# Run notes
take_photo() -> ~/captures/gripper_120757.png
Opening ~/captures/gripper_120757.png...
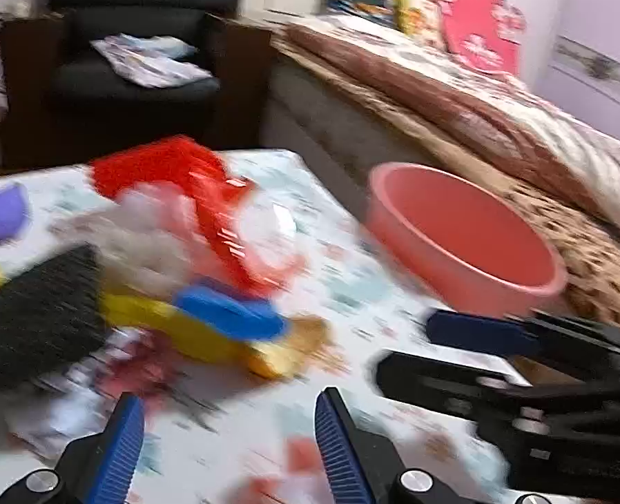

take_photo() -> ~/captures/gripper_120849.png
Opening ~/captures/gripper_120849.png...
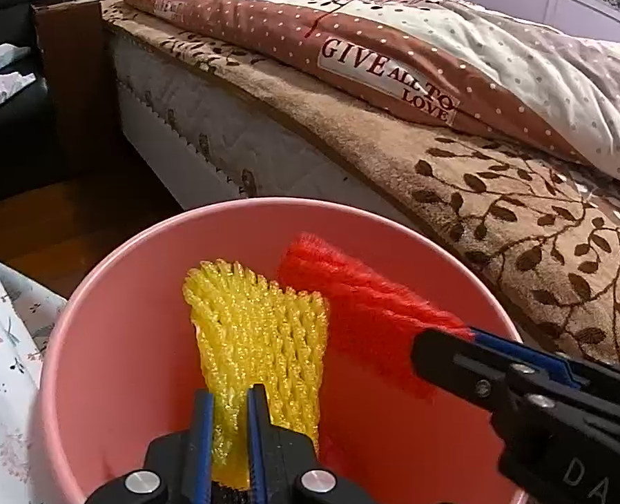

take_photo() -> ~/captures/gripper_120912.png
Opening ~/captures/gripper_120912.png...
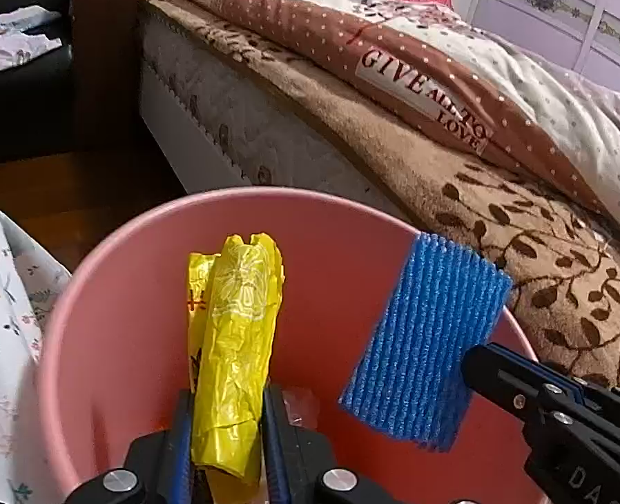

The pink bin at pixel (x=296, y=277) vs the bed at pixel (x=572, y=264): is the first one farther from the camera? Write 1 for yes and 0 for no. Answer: 0
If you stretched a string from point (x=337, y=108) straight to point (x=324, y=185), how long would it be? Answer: 9.6 centimetres.
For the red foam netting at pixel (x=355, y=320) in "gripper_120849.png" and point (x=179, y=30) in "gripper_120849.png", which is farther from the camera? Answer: Point (x=179, y=30) in "gripper_120849.png".
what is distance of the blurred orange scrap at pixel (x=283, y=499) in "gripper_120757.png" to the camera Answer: 14.0 centimetres.
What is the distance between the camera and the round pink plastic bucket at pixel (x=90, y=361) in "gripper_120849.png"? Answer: 16.9 centimetres.
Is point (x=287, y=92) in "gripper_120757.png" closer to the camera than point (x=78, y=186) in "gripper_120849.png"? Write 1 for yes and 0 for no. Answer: 0
